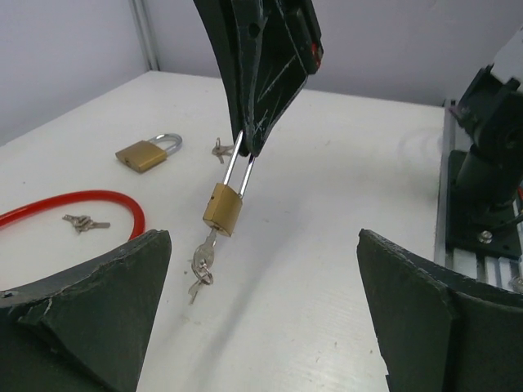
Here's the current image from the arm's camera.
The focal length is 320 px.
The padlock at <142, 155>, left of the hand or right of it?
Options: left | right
left
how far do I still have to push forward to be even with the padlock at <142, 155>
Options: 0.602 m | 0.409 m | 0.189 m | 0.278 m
0.278 m
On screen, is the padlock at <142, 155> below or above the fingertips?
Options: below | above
above
